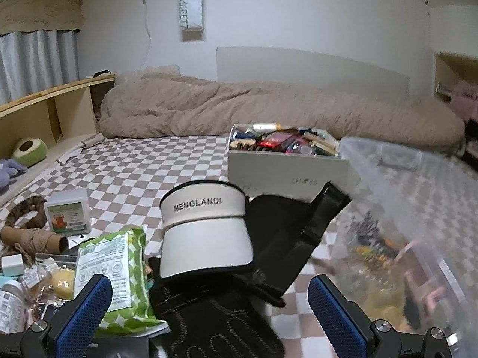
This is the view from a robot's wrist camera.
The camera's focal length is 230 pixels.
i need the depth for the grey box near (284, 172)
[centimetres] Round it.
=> 50 cm.
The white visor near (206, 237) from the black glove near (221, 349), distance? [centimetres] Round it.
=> 16 cm.
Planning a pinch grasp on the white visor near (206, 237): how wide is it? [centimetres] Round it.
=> 13 cm.
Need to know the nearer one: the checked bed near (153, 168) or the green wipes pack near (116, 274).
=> The green wipes pack.
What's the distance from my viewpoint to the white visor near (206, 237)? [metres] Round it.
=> 0.34 m.
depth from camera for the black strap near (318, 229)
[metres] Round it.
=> 0.26 m.
